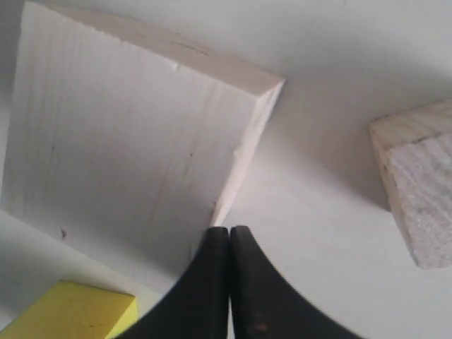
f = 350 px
tool-frame planar end effector move to the yellow cube seen at (71, 311) (cm): 9.9 to the left / 9.9 down
claw alignment to the large pale wood cube seen at (135, 135) (cm): 3.1 to the left / 4.0 up
jaws-to-medium pale wood cube seen at (418, 191) translation (cm): 6.6 to the right / 1.9 up / 0.9 forward
forward end effector travel left to the large pale wood cube seen at (135, 135) (cm): 0.8
